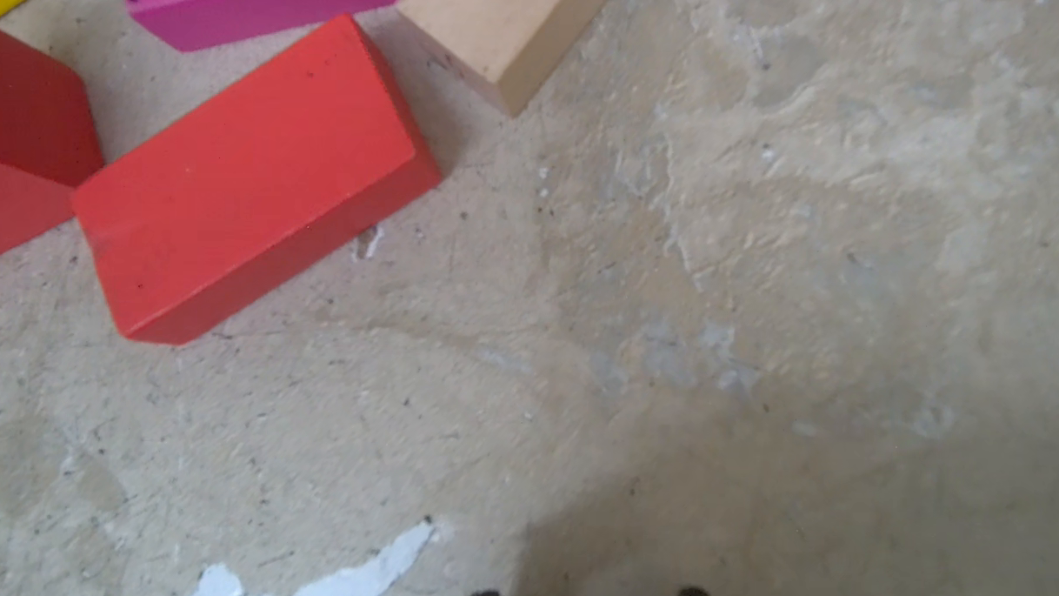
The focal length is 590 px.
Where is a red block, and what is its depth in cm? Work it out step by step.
Pixel: (300, 156)
Edges: (101, 282), (399, 92)
Apparent size = √((399 - 101)² + (282 - 92)²) = 353 px
Actual size ≈ 6.2 cm
Depth = focal length × actual size / apparent size = 590 × 6.2 / 353 = 10.4 cm
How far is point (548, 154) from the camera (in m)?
0.11
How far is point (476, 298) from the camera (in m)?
0.11
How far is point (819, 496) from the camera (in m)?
0.10
